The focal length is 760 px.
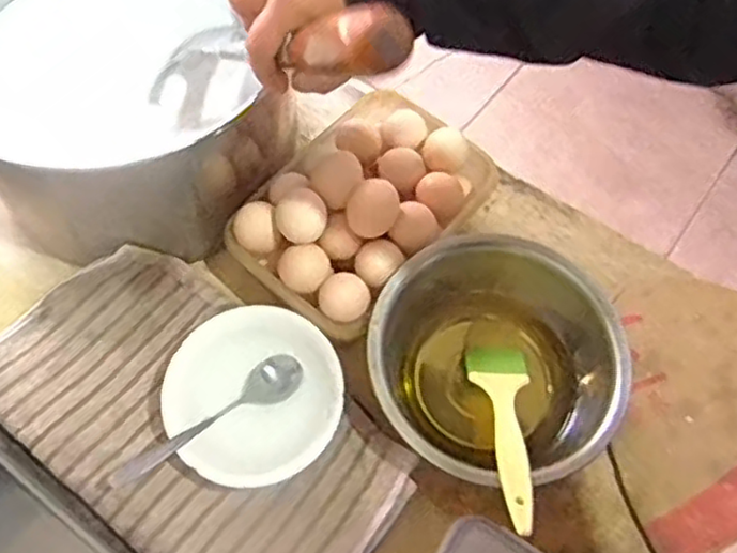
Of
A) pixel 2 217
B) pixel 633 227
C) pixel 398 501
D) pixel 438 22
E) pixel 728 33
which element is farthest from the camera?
pixel 633 227

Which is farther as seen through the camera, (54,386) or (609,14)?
(54,386)

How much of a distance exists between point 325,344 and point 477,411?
0.145 metres

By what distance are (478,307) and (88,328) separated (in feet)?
1.113

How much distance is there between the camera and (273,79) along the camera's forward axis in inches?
16.87

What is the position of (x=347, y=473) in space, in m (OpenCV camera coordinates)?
(-0.017, 0.152, 0.610)

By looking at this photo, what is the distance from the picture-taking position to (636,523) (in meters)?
0.624

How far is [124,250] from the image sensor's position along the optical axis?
636 millimetres

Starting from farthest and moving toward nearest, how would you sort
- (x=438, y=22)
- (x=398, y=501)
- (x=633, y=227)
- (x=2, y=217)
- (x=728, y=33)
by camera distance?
(x=633, y=227), (x=2, y=217), (x=398, y=501), (x=438, y=22), (x=728, y=33)

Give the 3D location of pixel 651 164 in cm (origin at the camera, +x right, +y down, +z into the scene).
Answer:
(62.9, -25.3, 167.6)

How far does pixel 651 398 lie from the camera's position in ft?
2.191

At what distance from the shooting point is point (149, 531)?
585 mm

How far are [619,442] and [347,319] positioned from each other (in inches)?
9.86

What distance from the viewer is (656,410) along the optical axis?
664 mm

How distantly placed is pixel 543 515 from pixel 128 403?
351mm

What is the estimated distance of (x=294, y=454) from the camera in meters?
0.598

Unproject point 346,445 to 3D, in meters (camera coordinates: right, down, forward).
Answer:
(-0.018, 0.132, 0.618)

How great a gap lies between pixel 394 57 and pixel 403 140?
425 millimetres

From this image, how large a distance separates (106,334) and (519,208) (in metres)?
0.403

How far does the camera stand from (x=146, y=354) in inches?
25.84

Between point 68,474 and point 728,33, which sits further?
point 68,474

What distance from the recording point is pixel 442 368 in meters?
0.669
